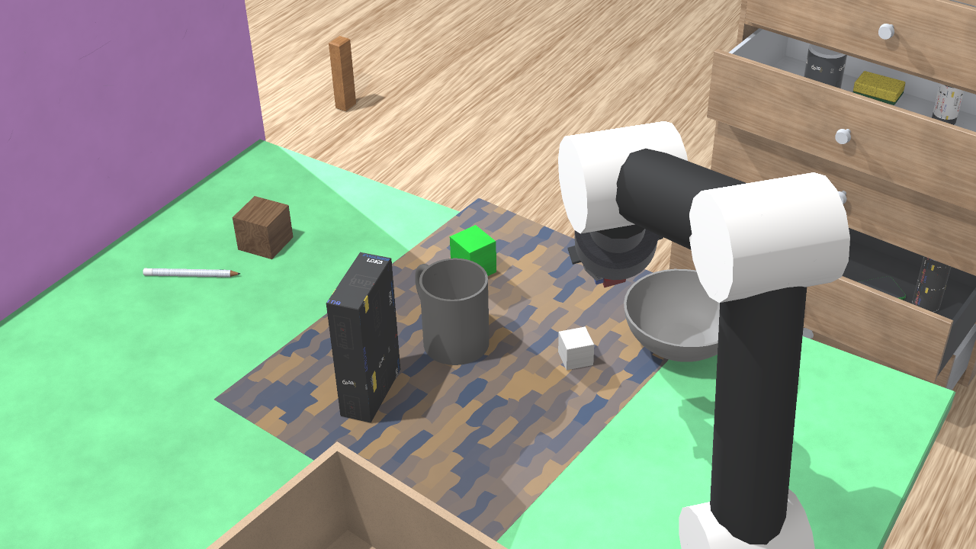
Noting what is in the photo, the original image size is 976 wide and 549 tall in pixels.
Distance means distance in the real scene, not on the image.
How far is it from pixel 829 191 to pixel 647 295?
2.193 ft

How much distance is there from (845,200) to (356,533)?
140.5 centimetres

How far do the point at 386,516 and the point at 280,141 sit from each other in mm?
2211

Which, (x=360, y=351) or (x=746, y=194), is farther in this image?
(x=360, y=351)

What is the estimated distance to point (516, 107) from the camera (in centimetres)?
339.7

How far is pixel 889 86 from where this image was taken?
95.85 inches

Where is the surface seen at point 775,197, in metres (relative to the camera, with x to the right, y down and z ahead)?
(0.196, -0.052, 0.842)

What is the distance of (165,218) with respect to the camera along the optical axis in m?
1.705

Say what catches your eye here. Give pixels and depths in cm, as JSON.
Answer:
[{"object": "block", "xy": [475, 248], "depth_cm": 155.6}, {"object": "mug", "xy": [454, 319], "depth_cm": 141.9}]

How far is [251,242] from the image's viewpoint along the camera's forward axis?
162.6cm

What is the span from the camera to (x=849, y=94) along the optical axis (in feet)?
7.184

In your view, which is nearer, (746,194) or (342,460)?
(746,194)

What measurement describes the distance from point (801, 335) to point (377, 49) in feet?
9.544

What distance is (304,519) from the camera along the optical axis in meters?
1.196

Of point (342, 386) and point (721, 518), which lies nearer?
point (721, 518)

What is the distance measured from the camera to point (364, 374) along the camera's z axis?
1343 millimetres

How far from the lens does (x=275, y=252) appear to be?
64.26 inches

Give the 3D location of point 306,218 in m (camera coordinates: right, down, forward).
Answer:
(-0.250, -0.077, 1.699)
